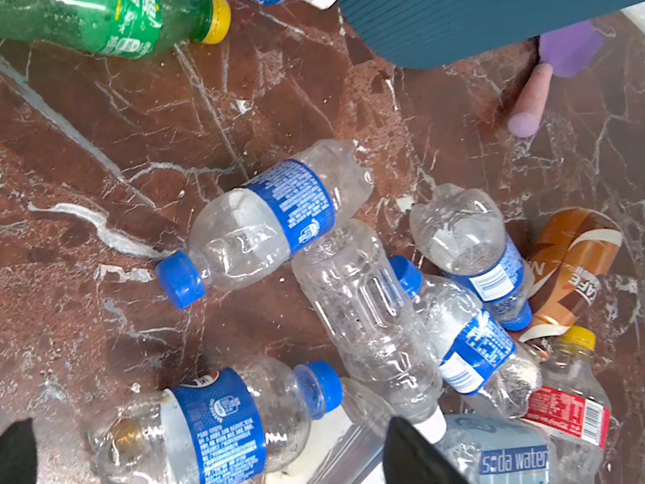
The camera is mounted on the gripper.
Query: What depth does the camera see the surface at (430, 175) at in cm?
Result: Around 43.9 centimeters
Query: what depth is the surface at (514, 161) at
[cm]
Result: Around 51.9 centimeters
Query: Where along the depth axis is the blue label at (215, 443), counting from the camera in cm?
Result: Around 23.9 centimeters
